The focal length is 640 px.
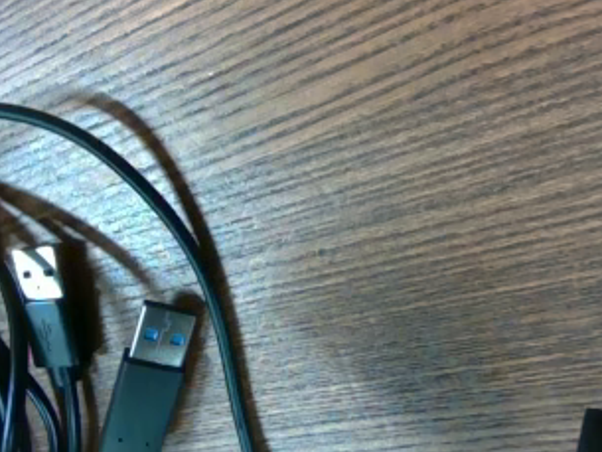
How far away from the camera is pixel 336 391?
137mm

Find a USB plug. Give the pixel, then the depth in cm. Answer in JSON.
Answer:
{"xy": [160, 348], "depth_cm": 14.4}

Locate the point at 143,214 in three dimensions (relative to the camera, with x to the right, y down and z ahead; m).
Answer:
(-0.036, -0.003, 0.145)

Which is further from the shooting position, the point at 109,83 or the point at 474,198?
the point at 109,83

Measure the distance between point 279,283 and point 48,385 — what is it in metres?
0.071

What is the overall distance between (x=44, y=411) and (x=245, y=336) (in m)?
0.060

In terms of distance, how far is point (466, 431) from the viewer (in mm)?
129

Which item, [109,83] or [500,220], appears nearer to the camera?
[500,220]

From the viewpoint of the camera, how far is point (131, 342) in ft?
0.475

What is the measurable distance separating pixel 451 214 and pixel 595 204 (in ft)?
0.082

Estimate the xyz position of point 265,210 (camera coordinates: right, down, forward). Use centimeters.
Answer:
(-0.8, -0.3, 13.5)

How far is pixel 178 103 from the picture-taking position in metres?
0.138

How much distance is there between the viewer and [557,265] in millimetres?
118

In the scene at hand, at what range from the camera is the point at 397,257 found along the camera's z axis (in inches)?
5.03

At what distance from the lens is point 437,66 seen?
119 mm

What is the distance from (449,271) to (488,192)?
0.056ft

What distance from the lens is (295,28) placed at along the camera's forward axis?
0.127 meters

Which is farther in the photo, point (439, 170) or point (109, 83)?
point (109, 83)
